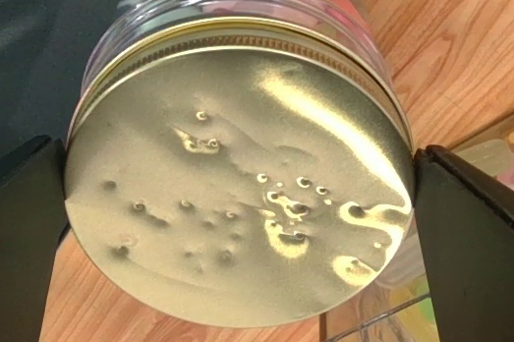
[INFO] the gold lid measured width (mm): 77
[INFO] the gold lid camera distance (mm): 143
